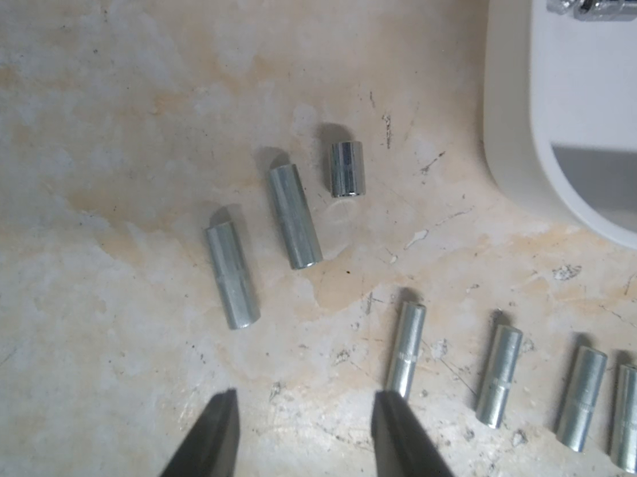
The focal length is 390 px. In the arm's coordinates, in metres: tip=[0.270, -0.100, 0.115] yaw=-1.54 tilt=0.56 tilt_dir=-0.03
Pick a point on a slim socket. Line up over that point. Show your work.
Slim socket: pixel (507, 336)
Going straight down, the gripper lands at: (309, 317)
Gap right in the image ≈ 0.100 m
Gap up in the image ≈ -0.008 m
Image right, in the arm's axes = (cos(yaw), sin(yaw)) = (cos(-1.54), sin(-1.54)) = (0.031, -1.000)
Image up, in the arm's axes = (-sin(yaw), cos(yaw)) = (1.000, 0.031)
Move = gap right × image right + gap up × image up = 0.100 × (0.031, -1.000) + (-0.008) × (1.000, 0.031) = (-0.005, -0.100) m
Goal = tip + move = (0.270, -0.100) + (-0.005, -0.100) = (0.265, -0.200) m
Length of the move = √((-0.005)² + (-0.100)²) = 0.100 m
Lined up already (within 0.02 m)? 0.100 ≥ 0.02, so no
